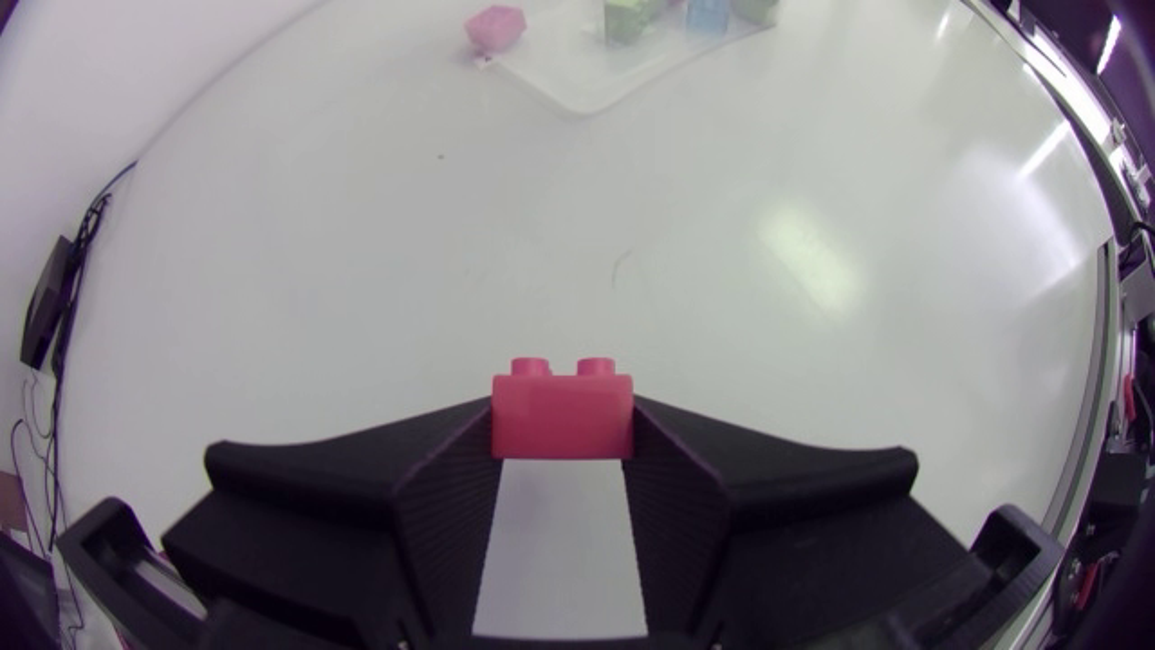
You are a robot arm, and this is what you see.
How big is the pink duplo brick seen at (563, 414) along its longest side?

Around 3.1 cm long.

What distance separates the pink duplo brick seen at (563, 414) from the camera?

Somewhere near 8.9 cm.

